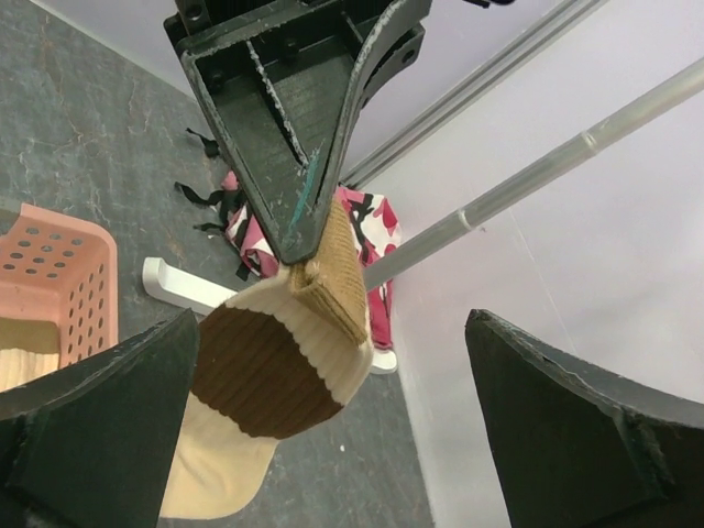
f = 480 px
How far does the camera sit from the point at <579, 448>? I'd say 0.082 m.
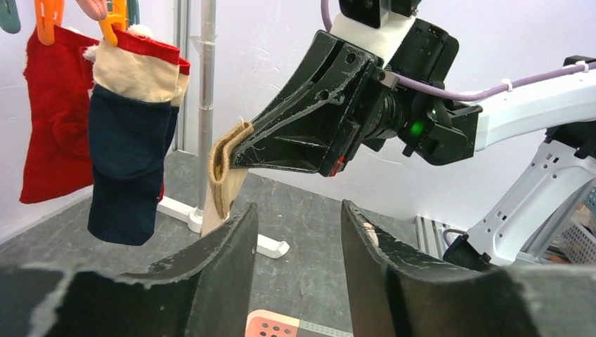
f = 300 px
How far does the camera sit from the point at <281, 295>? I'd say 0.513 m.
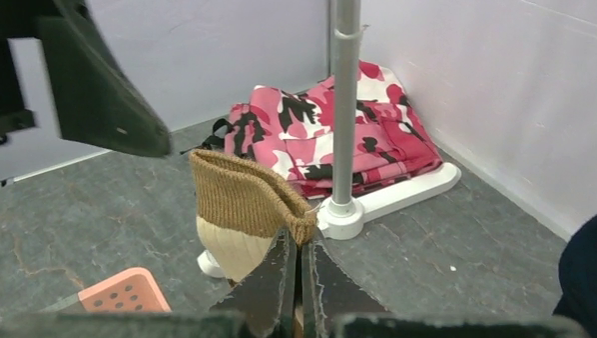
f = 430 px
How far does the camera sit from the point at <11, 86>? I'd say 0.215 m.
